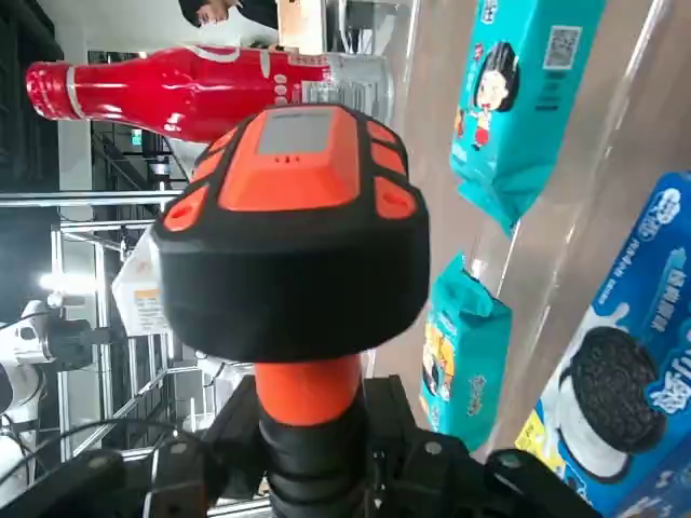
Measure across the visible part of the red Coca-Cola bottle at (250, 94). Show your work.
Physical span ≈ 18.5 cm
Opposite edges: (29, 94), (391, 94)
Apparent span = 391 - 29 = 362 px
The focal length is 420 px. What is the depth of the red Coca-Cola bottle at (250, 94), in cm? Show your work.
Depth = focal length * physical span / apparent span = 420 * 18.5 / 362 = 21.5 cm
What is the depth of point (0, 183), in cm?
385.4
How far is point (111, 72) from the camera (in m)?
0.212
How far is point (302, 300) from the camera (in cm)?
7.2
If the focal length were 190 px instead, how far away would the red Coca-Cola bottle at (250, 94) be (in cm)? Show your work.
Depth = focal length * physical span / apparent span = 190 * 18.5 / 362 = 9.7 cm
